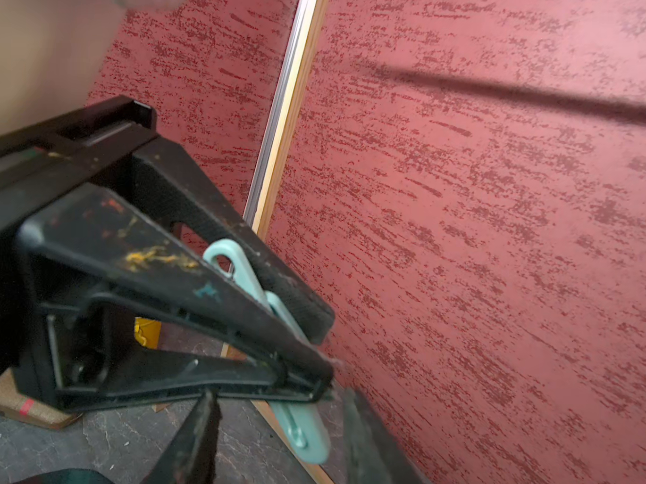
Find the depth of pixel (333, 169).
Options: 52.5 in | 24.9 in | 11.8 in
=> 24.9 in
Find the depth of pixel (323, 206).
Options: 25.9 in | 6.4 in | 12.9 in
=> 25.9 in
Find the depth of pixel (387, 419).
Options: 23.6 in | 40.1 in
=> 23.6 in
